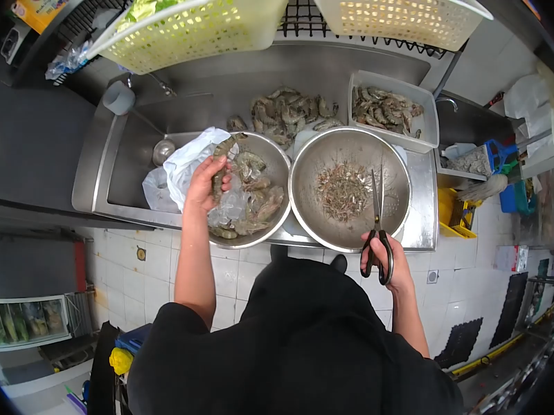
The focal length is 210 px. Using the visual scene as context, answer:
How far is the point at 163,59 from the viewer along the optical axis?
0.237 meters

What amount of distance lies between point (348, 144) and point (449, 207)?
1098 millimetres

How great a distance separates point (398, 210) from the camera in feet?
1.716

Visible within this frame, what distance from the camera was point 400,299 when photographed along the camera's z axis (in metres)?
0.359

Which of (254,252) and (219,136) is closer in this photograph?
(219,136)

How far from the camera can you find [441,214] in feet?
3.576

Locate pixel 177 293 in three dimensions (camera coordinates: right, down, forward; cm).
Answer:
(-21.0, 18.6, 39.3)

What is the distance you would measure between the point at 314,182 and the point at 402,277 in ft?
1.250

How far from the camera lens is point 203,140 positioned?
1.794 feet

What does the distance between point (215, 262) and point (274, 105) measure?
126.1 centimetres

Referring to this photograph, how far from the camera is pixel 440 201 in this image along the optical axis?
1.091 meters

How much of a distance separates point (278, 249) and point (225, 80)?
45.34 inches

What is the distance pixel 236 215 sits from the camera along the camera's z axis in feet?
2.022

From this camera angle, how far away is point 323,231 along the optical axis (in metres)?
0.577

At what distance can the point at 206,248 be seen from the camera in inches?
17.50

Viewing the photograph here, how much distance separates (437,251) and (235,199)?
1563 millimetres

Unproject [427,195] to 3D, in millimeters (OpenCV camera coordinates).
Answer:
(530, -36, 614)

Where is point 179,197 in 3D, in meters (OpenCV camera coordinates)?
(-0.277, -0.028, 0.562)

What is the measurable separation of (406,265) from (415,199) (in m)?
0.376
